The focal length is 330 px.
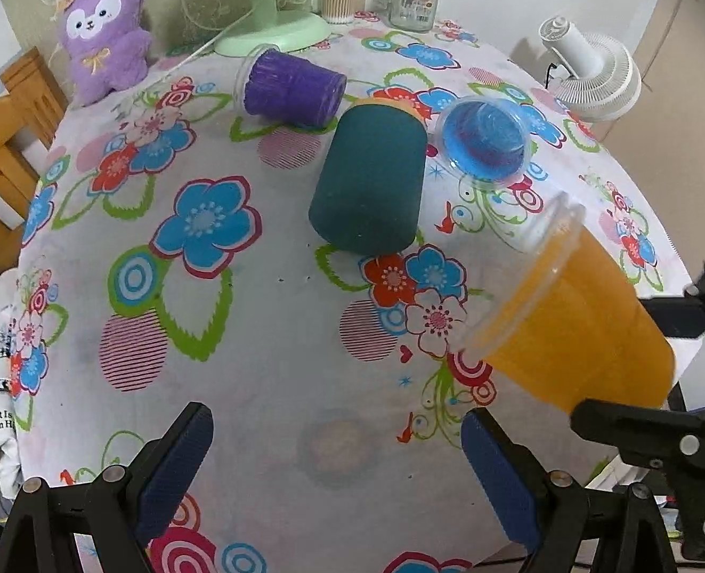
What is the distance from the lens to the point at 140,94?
12.32 inches

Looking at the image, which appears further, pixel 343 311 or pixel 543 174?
pixel 543 174

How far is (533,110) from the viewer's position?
32.7 centimetres

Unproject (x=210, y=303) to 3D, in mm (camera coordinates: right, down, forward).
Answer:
(-90, 10, 194)

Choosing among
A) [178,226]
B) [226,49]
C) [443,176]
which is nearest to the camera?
[178,226]

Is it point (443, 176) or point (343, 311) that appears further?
point (443, 176)

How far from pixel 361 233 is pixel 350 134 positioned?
6.8 cm

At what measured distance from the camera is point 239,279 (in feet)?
0.662

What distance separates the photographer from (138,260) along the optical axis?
0.204 meters

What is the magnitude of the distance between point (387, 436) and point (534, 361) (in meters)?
0.105

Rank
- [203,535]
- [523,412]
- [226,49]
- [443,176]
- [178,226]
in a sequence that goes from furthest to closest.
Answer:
1. [226,49]
2. [443,176]
3. [178,226]
4. [523,412]
5. [203,535]

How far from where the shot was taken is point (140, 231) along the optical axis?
21.6 cm

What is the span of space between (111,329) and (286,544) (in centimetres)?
18.0

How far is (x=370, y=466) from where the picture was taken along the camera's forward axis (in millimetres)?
158

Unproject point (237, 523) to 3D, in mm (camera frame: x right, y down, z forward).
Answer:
(-62, 130, 138)

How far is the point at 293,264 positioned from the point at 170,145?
0.192 metres

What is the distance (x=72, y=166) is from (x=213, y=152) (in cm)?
19.9

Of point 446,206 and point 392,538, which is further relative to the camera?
point 446,206

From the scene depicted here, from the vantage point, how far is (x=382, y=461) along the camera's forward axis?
0.160 meters

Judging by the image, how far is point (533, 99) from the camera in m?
0.343

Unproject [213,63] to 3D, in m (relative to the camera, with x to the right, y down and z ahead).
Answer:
(-0.180, -0.309, 0.340)

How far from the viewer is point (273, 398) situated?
172 mm

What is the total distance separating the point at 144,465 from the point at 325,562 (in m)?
0.128
